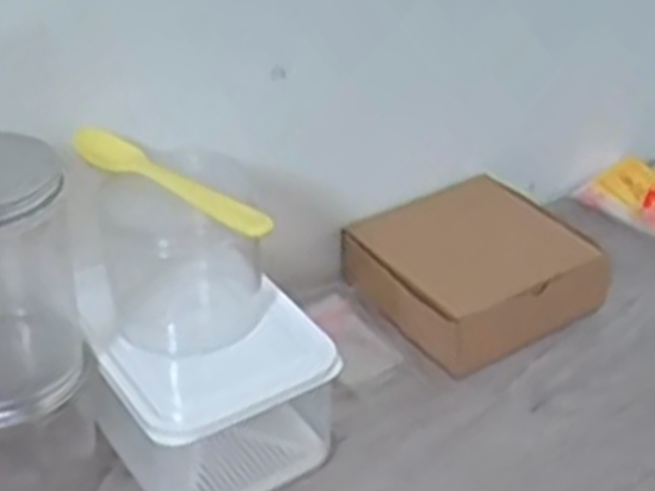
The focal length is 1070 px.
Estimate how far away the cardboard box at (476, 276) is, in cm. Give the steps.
Opposite edges: (341, 233), (610, 284)
Actual span across the view ≈ 22.6 cm
Span in the image = √((610 − 341)² + (284 − 233)²) = 274 px
Distance = focal length × actual span ÷ span in the image = 1070 × 22.6 ÷ 274 = 88.3 cm
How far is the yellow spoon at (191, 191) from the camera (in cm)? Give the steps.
Opposite edges: (74, 134), (269, 233)
Actual span across the view ≈ 13.5 cm
Span in the image = √((269 − 74)² + (233 − 134)²) = 219 px
Distance = focal length × actual span ÷ span in the image = 1070 × 13.5 ÷ 219 = 66.0 cm
